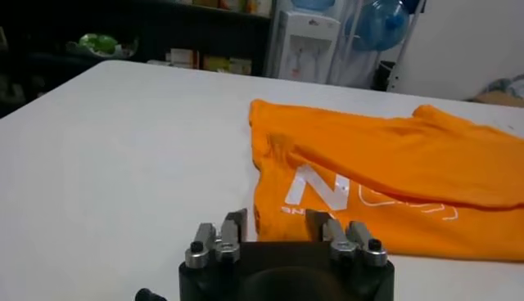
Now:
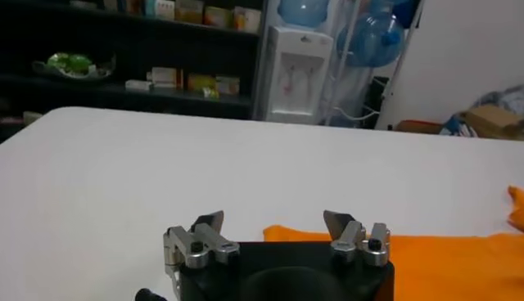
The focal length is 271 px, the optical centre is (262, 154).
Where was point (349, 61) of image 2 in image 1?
[355, 45]
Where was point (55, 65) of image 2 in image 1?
[85, 45]
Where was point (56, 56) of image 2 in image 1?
[86, 36]
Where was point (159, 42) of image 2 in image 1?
[177, 25]
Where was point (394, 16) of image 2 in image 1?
[400, 2]
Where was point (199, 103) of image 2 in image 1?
hidden
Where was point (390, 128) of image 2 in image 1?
hidden
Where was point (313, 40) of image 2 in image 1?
[321, 23]
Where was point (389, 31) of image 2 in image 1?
[394, 14]
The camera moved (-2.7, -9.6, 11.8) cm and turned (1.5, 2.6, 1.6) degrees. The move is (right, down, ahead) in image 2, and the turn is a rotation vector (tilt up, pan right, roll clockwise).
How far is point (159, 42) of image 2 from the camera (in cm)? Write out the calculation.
Same point in image 1: (177, 25)
Lens distortion: small
With the camera's turn undone = (177, 25) rotated by (-1.5, -2.6, -1.6) degrees = (161, 34)
Parallax in y = 34 − 42 = -8 px, too small to triangulate
Estimated depth ≈ 157.7 cm
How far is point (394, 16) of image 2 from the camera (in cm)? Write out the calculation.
Same point in image 1: (400, 2)
Lens distortion: small
With the camera's turn undone = (400, 2) rotated by (-1.5, -2.6, -1.6) degrees = (379, 11)
Parallax in x = 379 − 394 = -15 px
Pixels from centre = 379 − 262 = 117 px
Depth = (focal length × move right − pixels from centre × move ahead) ÷ parallax = (271 × (-2.7) − 117 × 11.8) ÷ (-15) = (-731.7 − 1380.6) ÷ (-15) = -2112.3 ÷ (-15) = 140.8 cm
